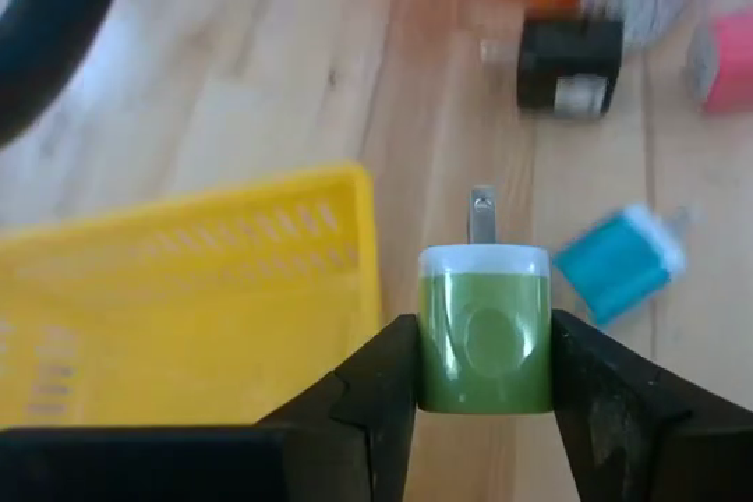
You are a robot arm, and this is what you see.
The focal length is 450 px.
Prompt: How wide must the gripper open to fit around the small green block at 481,314? In cm, please.
Response: I'd estimate 2.7 cm.

